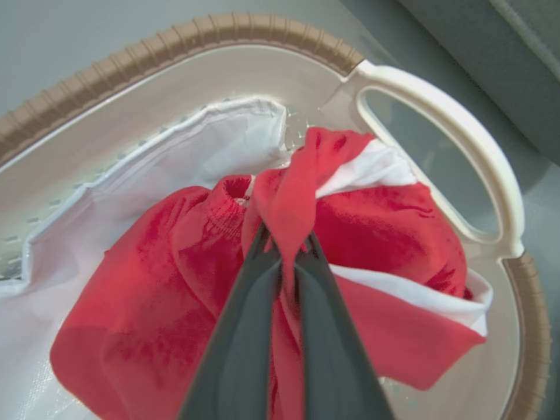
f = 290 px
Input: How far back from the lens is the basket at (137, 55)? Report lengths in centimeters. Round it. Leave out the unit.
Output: 13
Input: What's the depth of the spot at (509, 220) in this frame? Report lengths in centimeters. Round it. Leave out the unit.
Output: 12
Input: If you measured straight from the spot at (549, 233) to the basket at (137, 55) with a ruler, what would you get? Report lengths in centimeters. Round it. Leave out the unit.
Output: 50
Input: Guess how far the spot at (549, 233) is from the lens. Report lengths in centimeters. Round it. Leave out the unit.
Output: 36
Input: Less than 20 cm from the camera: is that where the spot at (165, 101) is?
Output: Yep.
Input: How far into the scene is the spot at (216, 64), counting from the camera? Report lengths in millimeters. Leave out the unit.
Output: 152
